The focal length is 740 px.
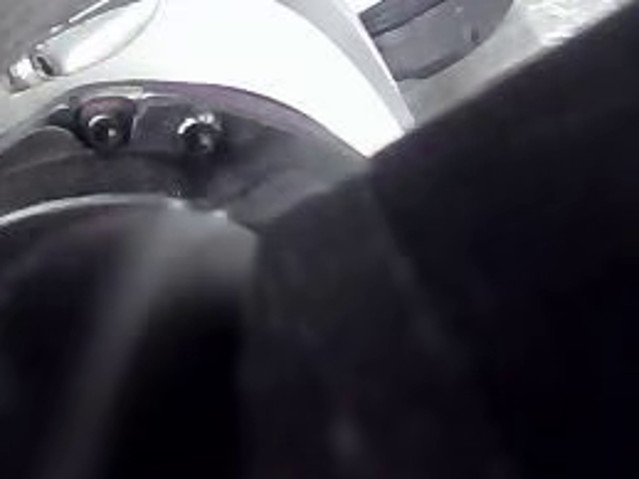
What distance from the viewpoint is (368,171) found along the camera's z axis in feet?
0.285

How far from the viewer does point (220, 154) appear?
88 mm

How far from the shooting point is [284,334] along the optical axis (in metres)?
0.071

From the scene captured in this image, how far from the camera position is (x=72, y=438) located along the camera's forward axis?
0.059 meters

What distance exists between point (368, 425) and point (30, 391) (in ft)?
0.090

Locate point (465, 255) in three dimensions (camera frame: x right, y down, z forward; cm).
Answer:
(1.3, 0.1, 7.4)

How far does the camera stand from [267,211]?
8.6 cm

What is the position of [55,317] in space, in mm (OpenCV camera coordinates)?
(-21, 7, 59)

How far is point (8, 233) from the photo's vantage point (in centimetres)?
7.3

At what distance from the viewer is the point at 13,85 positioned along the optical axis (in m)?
0.137

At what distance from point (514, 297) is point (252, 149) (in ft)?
0.240

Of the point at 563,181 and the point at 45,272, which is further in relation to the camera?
the point at 563,181

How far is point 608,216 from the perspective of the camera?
2.92 inches

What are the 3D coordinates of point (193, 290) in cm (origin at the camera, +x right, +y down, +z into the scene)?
(-1.1, 0.4, 6.5)

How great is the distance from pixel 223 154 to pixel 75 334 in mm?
36

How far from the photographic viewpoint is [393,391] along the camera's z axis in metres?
0.067

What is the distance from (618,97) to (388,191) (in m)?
0.023

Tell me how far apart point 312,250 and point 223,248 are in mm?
13
